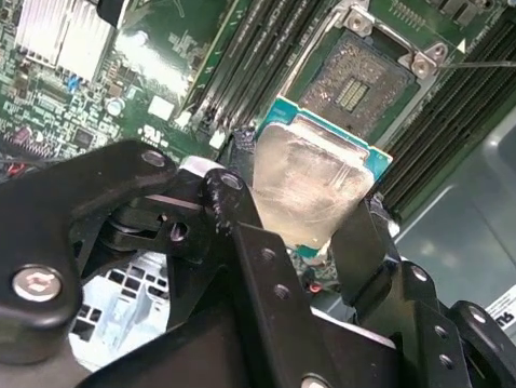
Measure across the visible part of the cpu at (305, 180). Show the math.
True size ≈ 4.0 cm
Edges: (254, 150), (351, 208)
Size in the image = √((351 − 254)² + (208 − 150)²) = 113 px
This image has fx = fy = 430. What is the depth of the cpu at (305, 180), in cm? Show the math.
Depth = focal length × true size / size in the image = 430 × 4.0 / 113 = 15.2 cm
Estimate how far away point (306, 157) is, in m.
0.14
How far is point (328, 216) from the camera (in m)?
0.15
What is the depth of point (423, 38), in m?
0.24
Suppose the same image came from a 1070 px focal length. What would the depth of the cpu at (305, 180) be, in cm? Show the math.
Depth = focal length × true size / size in the image = 1070 × 4.0 / 113 = 37.9 cm
